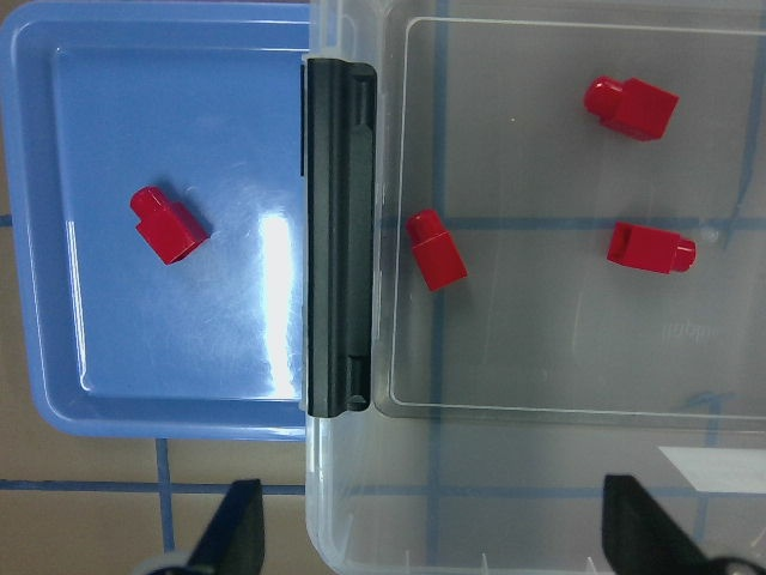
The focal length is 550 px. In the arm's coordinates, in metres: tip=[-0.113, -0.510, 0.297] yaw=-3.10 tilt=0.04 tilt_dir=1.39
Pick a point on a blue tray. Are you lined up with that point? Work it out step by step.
Blue tray: at (128, 96)
Spot straight below the gripper: (407, 304)
Gap right in the picture ≈ -0.211 m
Gap up in the picture ≈ 0.169 m
Picture right, in the arm's axes = (cos(yaw), sin(yaw)) = (cos(-3.10), sin(-3.10)) = (-0.999, -0.042)
Picture up, in the arm's axes = (-sin(yaw), cos(yaw)) = (0.042, -0.999)
Move = gap right × picture right + gap up × picture up = -0.211 × (-0.999, -0.042) + 0.169 × (0.042, -0.999) = (0.218, -0.160) m
Goal = tip + move = (-0.113, -0.510) + (0.218, -0.160) = (0.105, -0.670) m
Length of the move = √(0.218² + (-0.160)²) = 0.270 m
Lined up (within 0.02 m)? 0.270 ≥ 0.02, so no
